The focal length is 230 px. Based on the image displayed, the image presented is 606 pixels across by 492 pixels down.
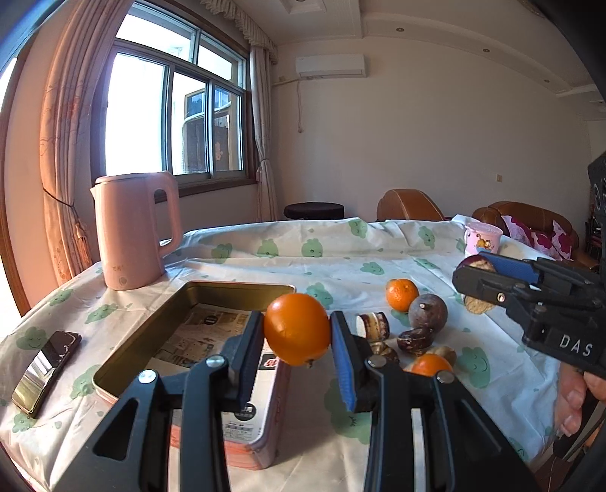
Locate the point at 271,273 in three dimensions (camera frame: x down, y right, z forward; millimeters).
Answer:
(24, -43, 394)

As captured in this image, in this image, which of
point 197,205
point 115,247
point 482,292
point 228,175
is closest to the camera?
point 482,292

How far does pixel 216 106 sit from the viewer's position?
5.664ft

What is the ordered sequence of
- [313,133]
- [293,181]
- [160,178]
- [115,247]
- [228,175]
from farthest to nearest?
[293,181]
[313,133]
[228,175]
[160,178]
[115,247]

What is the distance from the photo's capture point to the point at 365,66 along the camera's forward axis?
5.926 feet

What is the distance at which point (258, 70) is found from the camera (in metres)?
1.814

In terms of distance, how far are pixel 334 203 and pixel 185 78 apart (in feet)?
6.682

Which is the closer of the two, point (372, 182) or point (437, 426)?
point (437, 426)

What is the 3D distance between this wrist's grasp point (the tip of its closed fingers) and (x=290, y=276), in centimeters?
25.1

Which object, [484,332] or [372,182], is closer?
[484,332]

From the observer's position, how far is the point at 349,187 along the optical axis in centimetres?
249.6

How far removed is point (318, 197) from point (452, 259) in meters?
2.296

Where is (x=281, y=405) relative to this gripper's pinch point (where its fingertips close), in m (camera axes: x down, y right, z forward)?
(0.077, -0.011, 0.020)

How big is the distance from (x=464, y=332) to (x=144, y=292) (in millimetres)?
498

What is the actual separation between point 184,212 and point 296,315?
1.562 meters

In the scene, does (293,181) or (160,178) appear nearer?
(160,178)

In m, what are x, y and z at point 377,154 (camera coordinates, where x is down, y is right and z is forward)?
(-1.158, 0.900, 2.271)

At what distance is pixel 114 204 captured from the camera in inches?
12.12

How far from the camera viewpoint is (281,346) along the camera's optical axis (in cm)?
10.5

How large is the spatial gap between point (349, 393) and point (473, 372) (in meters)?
0.200

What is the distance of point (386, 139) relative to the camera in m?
2.181

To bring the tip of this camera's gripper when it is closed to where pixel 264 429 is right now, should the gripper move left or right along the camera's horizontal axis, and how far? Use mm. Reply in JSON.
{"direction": "left", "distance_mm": 18}

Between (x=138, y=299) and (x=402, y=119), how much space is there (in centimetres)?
276.0

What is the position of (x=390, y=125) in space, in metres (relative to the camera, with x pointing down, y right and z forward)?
(-1.485, 1.038, 2.103)

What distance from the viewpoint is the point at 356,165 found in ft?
7.809

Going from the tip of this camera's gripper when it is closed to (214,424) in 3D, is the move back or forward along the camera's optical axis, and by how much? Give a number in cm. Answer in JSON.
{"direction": "back", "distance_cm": 8.1}

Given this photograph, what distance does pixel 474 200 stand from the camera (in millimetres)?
2090
